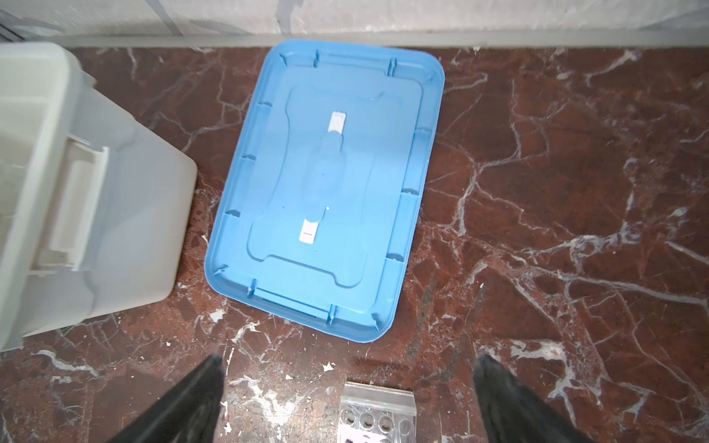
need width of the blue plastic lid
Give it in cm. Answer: 25.1 cm.
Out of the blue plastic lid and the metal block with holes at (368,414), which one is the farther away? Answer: The blue plastic lid.
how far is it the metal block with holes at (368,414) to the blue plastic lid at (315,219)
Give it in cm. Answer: 20.3 cm.
